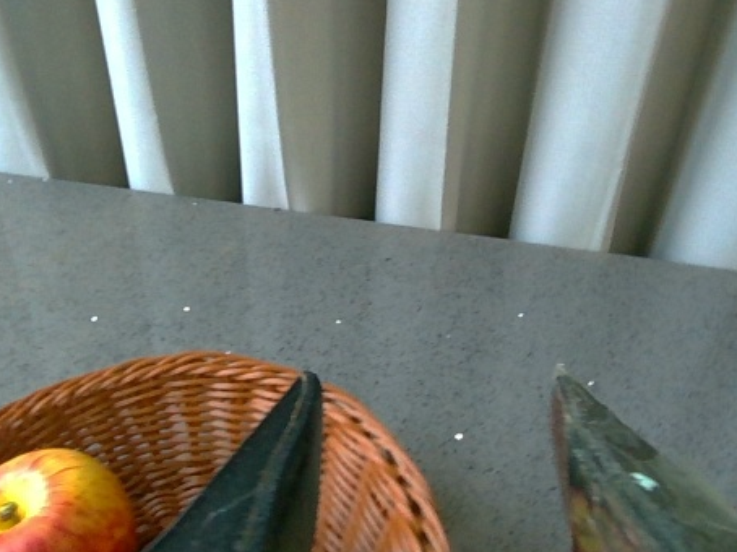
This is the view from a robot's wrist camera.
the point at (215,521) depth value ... 6.8 centimeters.
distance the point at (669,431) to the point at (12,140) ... 61.1 centimeters.
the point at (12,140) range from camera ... 61.1 centimeters.
